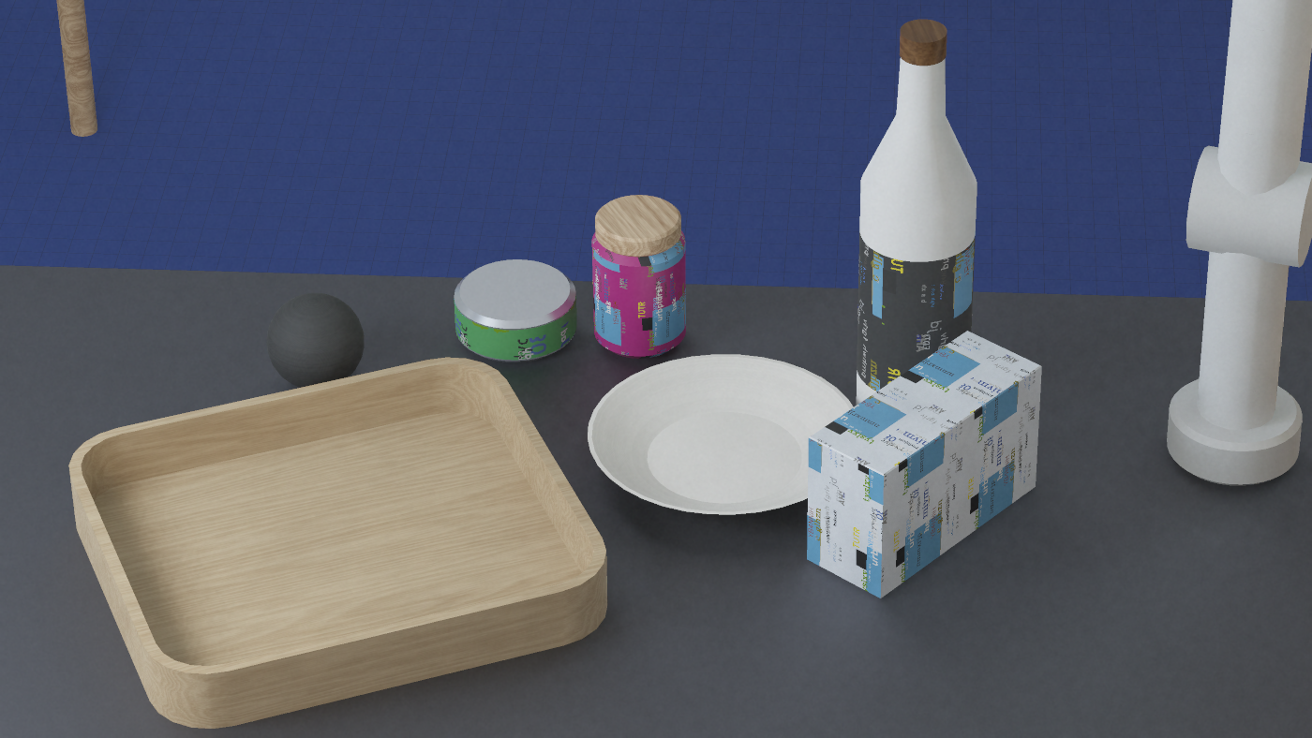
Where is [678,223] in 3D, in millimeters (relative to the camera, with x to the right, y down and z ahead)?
(15, -100, 2732)

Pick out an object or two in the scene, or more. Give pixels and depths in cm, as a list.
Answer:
- jar (639,276): 272.8 cm
- can (515,310): 276.2 cm

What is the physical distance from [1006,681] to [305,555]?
463mm

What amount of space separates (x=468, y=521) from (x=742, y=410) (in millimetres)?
218

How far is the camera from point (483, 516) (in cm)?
262.2

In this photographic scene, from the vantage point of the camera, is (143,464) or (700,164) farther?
(700,164)

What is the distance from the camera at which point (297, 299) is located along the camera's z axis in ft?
8.938

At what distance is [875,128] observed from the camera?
4.224 metres

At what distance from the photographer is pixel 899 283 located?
102.75 inches

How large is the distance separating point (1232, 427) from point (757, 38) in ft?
5.942

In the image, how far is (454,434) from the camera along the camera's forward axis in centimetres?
269.8

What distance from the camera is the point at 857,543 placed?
2541mm

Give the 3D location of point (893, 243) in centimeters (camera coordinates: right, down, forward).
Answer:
(15.4, -8.1, 259.5)

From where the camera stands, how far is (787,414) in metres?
2.704

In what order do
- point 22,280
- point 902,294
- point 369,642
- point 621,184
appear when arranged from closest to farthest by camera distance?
point 369,642, point 902,294, point 22,280, point 621,184

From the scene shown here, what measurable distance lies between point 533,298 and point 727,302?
14.7 centimetres

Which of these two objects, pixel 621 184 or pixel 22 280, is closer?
pixel 22 280

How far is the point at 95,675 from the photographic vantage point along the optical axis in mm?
2496
